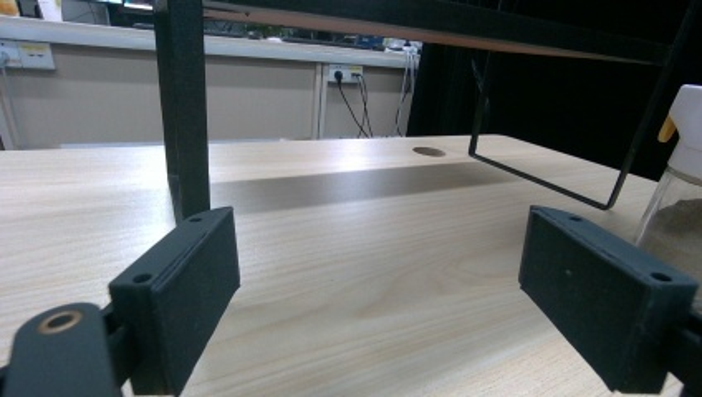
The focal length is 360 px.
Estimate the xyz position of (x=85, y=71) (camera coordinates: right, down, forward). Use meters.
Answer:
(-0.866, -0.416, 1.163)

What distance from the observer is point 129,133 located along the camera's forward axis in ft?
4.24

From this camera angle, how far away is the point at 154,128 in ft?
4.35

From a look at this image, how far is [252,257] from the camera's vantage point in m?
0.20

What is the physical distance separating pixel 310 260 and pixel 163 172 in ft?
0.67

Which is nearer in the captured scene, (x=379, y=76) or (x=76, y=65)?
(x=76, y=65)

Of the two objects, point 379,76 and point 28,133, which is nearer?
point 28,133

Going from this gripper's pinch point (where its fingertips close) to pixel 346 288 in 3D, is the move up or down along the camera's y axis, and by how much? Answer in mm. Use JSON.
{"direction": "down", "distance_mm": 38}

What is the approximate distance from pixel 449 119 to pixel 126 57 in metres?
1.16

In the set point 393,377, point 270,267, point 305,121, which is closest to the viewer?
point 393,377

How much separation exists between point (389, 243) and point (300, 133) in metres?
1.45

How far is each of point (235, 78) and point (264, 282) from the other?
137.1cm

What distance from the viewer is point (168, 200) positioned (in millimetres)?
275

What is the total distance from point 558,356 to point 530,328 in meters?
0.02

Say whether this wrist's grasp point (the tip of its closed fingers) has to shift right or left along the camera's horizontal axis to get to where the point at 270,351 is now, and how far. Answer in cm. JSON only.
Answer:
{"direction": "left", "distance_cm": 4.1}

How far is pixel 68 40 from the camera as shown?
3.598 feet

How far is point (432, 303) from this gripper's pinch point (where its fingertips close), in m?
0.09

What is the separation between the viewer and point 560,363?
0.15m

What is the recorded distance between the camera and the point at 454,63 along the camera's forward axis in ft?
4.36

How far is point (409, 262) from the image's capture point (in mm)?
213

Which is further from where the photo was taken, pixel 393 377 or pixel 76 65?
pixel 76 65

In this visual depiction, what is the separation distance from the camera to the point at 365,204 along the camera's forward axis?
0.930 feet

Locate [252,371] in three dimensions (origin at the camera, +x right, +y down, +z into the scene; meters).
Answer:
(-0.036, 0.064, 0.132)

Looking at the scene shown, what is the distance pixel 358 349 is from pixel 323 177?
0.657 ft

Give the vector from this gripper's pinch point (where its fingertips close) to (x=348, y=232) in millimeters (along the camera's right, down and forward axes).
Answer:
(-11, 15, 126)

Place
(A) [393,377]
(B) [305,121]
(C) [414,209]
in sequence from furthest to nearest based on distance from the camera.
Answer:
1. (B) [305,121]
2. (C) [414,209]
3. (A) [393,377]

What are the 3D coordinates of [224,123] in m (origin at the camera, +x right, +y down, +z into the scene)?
(-0.505, -0.304, 1.434)
